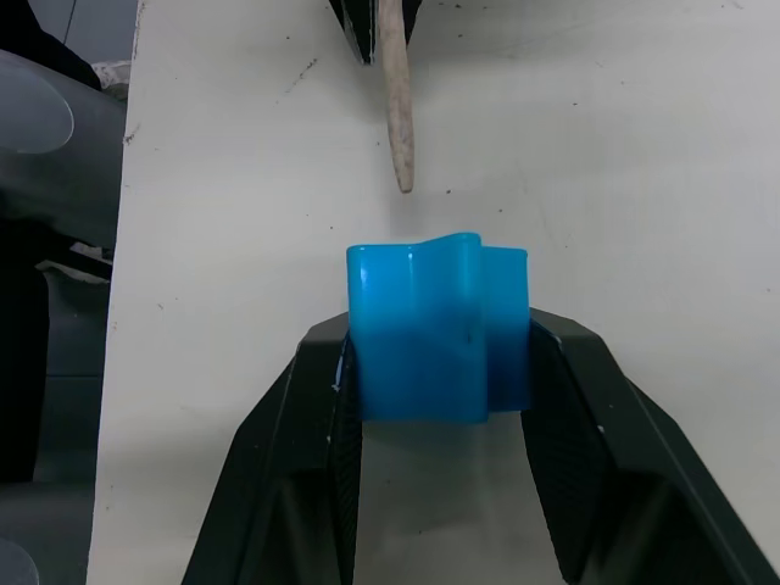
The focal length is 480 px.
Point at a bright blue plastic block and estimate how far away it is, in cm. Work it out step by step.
Location: (440, 319)
Edge pixels: (436, 239), (444, 419)
Size in pixels = √((444 − 436)² + (419 − 239)²) = 180 px
True size ≈ 2.9 cm
Depth = focal length × true size ÷ size in pixels = 480 × 2.9 ÷ 180 = 7.7 cm
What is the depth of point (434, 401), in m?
0.07
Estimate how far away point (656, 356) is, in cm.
10.3
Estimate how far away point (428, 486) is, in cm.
9.3
